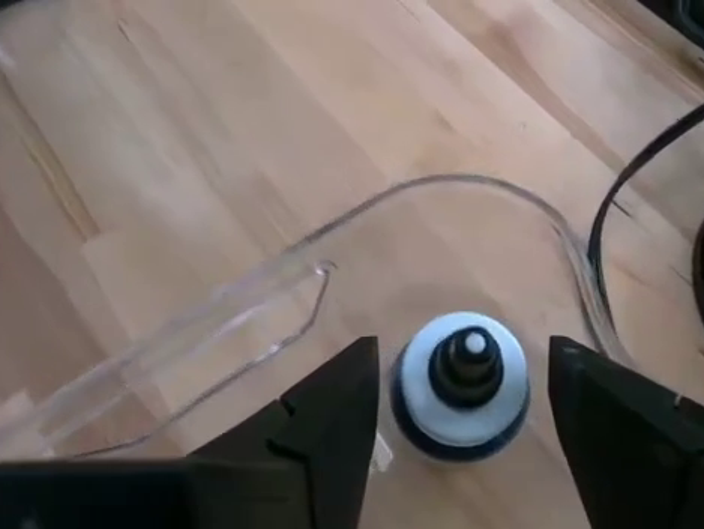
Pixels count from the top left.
**Question:** How far away from the fingertips is the white-capped bottle at (458,380) (metres)?
**Answer:** My estimate: 0.01 m.

